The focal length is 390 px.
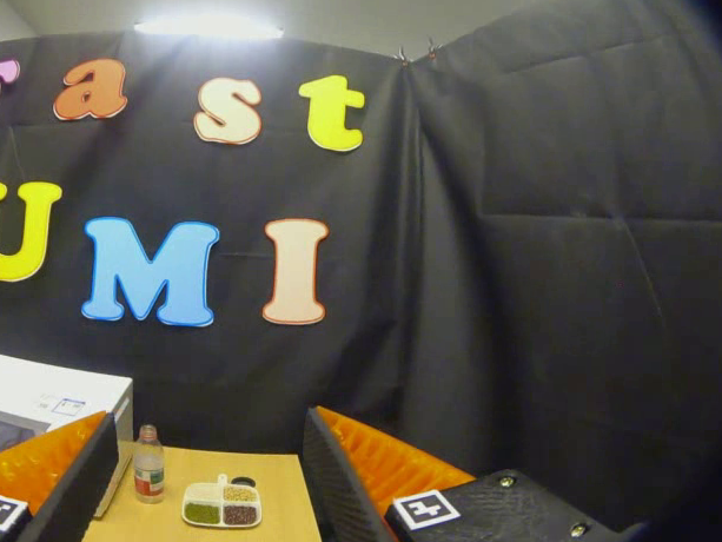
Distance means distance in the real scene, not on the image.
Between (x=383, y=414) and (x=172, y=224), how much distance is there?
0.77 m

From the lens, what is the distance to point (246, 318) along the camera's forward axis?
86.3 cm

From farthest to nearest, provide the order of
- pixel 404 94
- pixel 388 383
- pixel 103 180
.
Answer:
pixel 404 94, pixel 388 383, pixel 103 180

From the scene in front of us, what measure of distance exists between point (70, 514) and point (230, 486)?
0.74 m

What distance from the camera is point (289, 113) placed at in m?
0.95

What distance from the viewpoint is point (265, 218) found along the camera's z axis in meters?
0.90

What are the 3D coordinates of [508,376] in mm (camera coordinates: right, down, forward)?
(339, 246, 749)

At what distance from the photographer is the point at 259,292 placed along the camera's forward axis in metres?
0.88

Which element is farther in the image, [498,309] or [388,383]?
[388,383]

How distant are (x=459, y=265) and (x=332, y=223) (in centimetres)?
34.8

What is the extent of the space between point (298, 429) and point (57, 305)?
716mm

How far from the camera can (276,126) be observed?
93.4cm

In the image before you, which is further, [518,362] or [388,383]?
[388,383]

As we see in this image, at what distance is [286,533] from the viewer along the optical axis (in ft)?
1.77

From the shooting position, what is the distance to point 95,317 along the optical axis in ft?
2.35

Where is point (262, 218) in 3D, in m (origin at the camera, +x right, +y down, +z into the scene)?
(-0.240, -0.147, 0.895)

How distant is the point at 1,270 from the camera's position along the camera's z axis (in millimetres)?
605

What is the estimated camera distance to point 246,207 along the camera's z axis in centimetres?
88.2

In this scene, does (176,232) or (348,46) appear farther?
(348,46)

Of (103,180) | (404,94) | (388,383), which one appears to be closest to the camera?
(103,180)

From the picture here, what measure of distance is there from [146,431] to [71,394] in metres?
0.16

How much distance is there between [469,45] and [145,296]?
1236 millimetres

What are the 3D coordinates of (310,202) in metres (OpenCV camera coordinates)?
(-0.125, -0.200, 0.950)
